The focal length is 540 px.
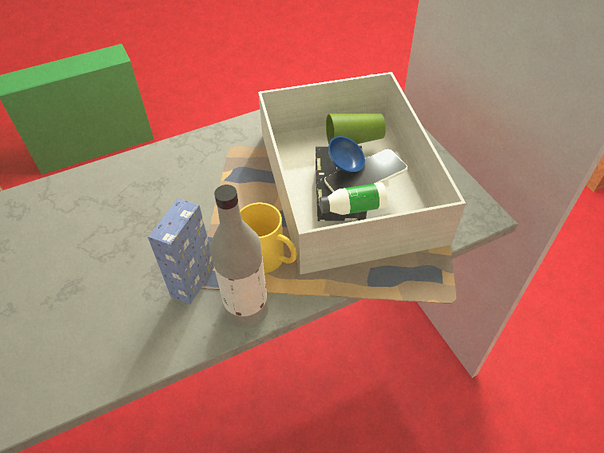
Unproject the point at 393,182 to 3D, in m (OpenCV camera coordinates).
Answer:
(0.194, -0.093, 1.135)

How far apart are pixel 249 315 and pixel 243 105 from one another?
1.93 metres

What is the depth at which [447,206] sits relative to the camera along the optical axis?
934 millimetres

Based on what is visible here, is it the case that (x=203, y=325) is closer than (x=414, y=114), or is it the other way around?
(x=203, y=325)

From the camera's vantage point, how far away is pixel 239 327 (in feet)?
3.05

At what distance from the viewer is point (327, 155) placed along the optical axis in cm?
110.4

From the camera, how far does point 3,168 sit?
7.877 feet

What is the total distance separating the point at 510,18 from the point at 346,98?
0.37 metres

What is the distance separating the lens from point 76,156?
7.815 ft

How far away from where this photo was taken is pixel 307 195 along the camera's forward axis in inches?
43.90

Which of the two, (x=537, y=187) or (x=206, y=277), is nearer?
(x=206, y=277)

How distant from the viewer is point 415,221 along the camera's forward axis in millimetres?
947

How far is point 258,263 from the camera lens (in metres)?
0.81

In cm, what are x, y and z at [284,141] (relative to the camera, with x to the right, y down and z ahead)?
(-3.9, -19.5, 122.2)

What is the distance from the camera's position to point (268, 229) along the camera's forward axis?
1017 millimetres

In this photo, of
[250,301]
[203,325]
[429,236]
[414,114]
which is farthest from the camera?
[414,114]

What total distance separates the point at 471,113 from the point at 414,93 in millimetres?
238

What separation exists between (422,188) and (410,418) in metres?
0.88

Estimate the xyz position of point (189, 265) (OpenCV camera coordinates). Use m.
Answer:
(-0.189, 0.066, 0.905)

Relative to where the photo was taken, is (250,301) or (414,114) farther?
(414,114)

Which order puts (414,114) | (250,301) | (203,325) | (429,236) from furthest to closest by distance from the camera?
(414,114)
(429,236)
(203,325)
(250,301)

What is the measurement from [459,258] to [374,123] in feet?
2.01

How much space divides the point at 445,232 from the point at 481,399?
0.94 metres
